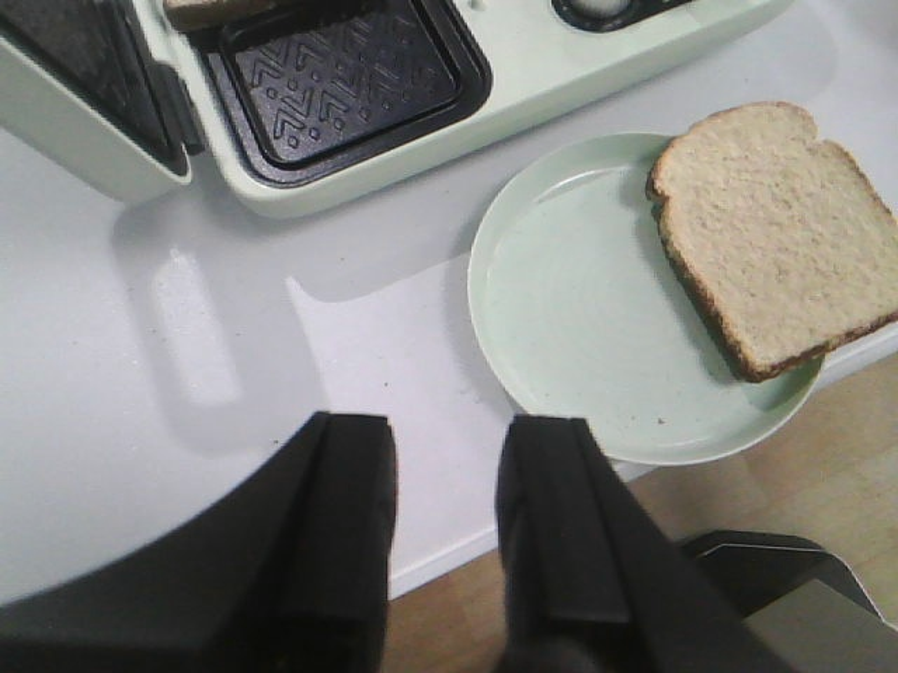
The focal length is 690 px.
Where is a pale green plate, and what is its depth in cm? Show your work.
Pixel: (591, 330)
Endpoints: (523, 170), (720, 457)
Size in pixels = sqrt((720 - 523)^2 + (457 - 170)^2) = 348 px
True size ≈ 17.6 cm
Distance = focal length * true size / size in pixels = 690 * 17.6 / 348 = 34.9 cm
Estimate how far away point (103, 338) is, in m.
0.375
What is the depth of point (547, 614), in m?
0.072
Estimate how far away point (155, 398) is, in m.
0.362
